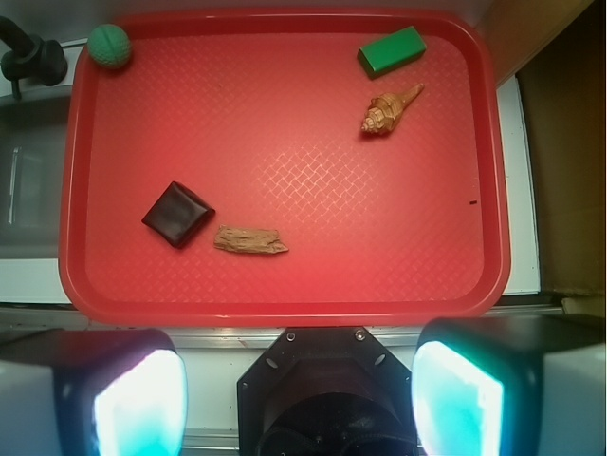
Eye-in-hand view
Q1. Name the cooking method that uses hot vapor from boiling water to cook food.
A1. Steaming

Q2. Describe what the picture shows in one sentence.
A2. A red tray seen from above holds a few small objects, with parts of a robot gripper with glowing fingertips at the bottom of the view.

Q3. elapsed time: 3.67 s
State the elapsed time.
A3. 3.67 s

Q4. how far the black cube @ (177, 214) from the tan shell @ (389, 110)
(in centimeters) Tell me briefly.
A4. Close to 20.9 cm.

